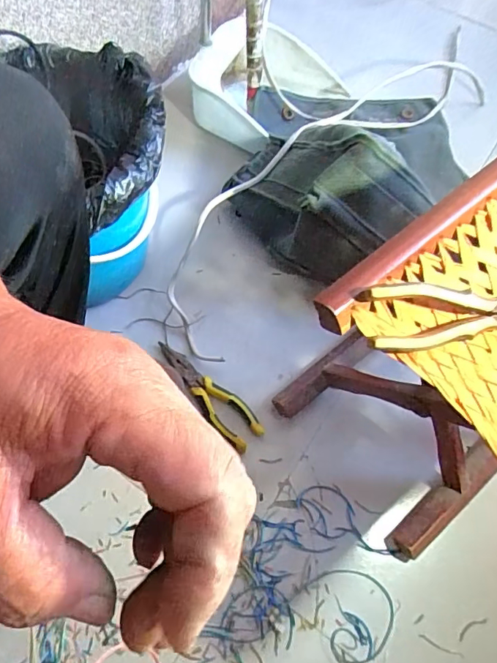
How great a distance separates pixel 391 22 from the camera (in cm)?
103.6

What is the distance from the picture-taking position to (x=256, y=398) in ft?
2.24

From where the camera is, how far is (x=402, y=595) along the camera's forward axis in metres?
0.59

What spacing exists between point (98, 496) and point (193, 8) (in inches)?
33.52

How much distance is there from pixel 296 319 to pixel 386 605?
37.7 centimetres

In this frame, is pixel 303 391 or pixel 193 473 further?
pixel 303 391

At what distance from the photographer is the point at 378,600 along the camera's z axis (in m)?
0.59

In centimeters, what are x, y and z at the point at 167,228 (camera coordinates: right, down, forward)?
(-14.2, -17.9, 83.2)

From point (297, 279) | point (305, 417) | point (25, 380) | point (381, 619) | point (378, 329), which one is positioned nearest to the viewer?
point (25, 380)

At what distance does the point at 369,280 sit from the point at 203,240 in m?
0.42

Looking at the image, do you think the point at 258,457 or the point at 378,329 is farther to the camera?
the point at 258,457

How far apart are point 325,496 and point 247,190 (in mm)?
458

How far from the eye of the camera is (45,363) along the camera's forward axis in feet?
0.42

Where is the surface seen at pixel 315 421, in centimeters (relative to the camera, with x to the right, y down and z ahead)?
(8.9, 12.2, 67.4)

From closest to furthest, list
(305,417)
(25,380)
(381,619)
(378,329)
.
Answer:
(25,380)
(378,329)
(381,619)
(305,417)

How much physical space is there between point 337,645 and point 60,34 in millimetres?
884

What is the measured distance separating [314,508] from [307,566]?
0.220ft

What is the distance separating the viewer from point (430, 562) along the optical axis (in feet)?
2.00

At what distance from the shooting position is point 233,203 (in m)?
0.77

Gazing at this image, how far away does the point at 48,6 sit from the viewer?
2.118 ft

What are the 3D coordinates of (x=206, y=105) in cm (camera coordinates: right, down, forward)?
(-7.5, -39.6, 84.3)

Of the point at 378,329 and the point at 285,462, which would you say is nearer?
the point at 378,329

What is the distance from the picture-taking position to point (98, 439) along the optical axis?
0.13 metres
